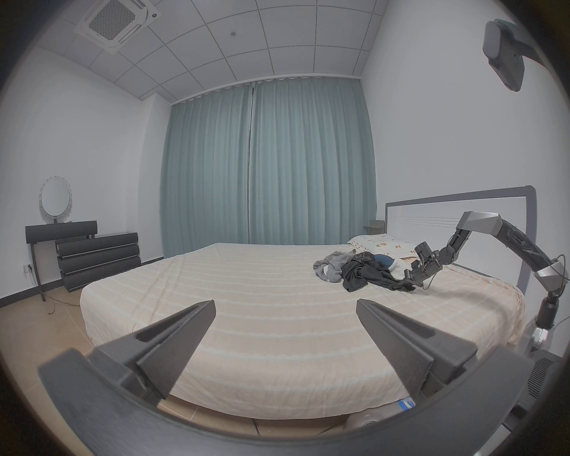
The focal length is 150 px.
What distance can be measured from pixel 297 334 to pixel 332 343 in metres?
0.096

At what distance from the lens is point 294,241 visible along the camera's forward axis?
6.517 ft

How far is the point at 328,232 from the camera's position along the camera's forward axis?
1935mm

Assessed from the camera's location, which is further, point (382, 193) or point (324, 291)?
point (382, 193)

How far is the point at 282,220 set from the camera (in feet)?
6.506

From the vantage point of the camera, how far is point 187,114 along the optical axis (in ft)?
6.622

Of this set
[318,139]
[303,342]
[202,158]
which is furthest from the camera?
[202,158]

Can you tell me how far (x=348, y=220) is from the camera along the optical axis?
1908 millimetres

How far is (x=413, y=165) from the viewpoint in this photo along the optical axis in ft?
3.442

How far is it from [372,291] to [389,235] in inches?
46.31

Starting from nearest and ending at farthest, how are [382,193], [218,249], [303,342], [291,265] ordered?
[303,342]
[291,265]
[218,249]
[382,193]

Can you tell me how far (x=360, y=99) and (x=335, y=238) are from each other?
2.104m

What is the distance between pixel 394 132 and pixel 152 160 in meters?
3.394

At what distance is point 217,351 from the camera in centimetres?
28.8

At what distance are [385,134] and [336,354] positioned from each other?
2.074 m

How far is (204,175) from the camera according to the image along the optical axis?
2.054 metres

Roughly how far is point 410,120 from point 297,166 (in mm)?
1367

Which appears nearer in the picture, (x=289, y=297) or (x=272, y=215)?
(x=289, y=297)

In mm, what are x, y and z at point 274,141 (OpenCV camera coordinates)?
(-135, -1159, 1911)

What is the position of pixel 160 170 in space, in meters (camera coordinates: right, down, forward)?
(-2.127, -0.981, 2.104)

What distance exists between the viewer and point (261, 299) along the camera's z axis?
1.789ft

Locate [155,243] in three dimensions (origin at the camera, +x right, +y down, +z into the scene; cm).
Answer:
(-215.1, 26.0, 209.7)

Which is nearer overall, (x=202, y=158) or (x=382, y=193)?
(x=382, y=193)
